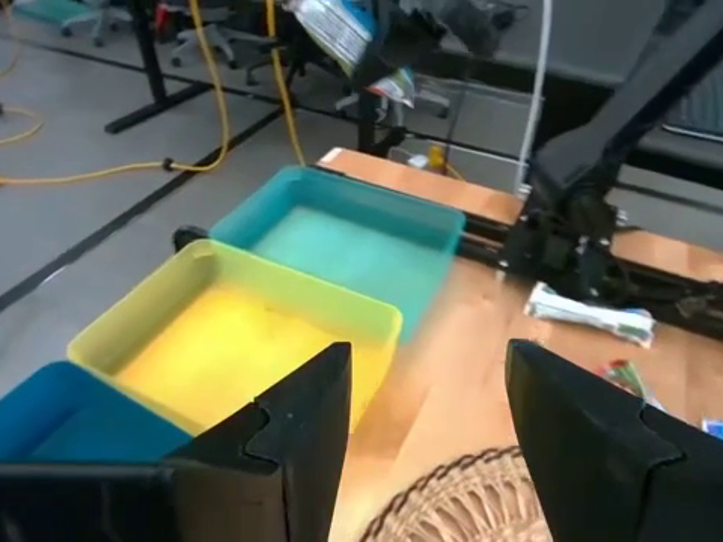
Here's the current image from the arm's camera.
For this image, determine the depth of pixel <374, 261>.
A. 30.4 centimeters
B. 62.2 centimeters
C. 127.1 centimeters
B
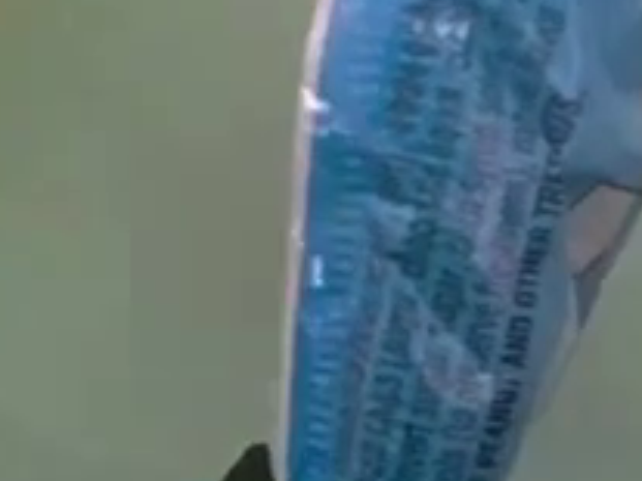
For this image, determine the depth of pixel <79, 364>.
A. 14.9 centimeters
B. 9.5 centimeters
A
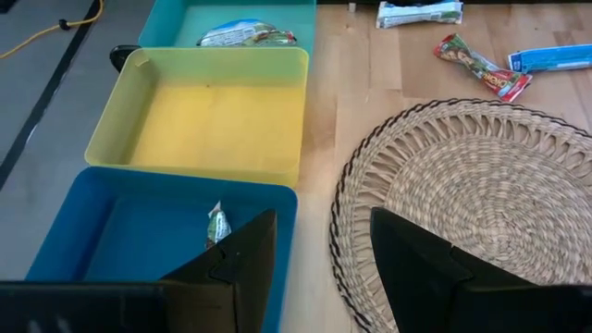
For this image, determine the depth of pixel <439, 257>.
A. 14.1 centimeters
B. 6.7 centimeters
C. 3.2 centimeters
B
